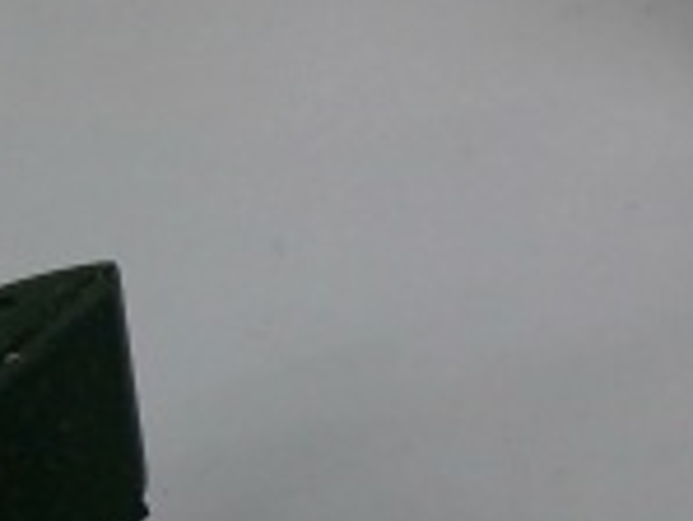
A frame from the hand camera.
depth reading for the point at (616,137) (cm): 22.1
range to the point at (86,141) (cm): 21.1
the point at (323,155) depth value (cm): 21.2
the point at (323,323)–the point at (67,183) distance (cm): 5.7
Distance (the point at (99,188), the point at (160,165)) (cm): 1.2
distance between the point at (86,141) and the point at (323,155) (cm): 4.5
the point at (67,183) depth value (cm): 20.5
